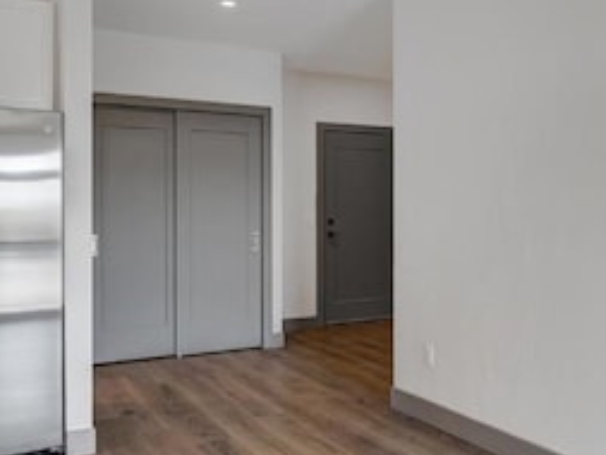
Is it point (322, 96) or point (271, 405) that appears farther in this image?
point (322, 96)

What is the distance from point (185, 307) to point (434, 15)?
3.45 metres

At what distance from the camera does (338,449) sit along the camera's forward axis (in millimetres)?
3803

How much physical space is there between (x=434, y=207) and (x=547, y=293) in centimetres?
108

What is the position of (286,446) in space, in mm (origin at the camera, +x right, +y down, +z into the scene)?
(-61, 1194, 3886)

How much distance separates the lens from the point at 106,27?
5.87 m

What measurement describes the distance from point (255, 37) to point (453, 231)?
2.91 metres

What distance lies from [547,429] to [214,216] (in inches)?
153

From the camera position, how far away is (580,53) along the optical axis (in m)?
2.97

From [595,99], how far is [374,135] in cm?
474

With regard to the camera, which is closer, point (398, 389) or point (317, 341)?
point (398, 389)

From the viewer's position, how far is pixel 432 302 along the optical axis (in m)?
4.11

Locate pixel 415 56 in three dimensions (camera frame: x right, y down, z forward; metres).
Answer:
(0.73, -1.07, 4.29)

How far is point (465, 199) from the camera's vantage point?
380 centimetres

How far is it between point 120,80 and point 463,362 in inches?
148

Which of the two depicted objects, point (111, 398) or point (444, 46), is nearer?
point (444, 46)

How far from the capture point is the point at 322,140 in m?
7.33

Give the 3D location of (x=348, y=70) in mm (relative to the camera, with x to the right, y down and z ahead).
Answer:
(508, -1607, 7131)

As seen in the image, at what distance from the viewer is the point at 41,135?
3.82 meters

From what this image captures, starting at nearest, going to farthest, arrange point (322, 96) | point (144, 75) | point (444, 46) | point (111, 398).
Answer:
1. point (444, 46)
2. point (111, 398)
3. point (144, 75)
4. point (322, 96)

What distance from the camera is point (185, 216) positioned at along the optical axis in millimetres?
6295

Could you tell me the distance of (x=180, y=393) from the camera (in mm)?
5097

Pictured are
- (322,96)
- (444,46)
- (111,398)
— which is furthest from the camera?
(322,96)
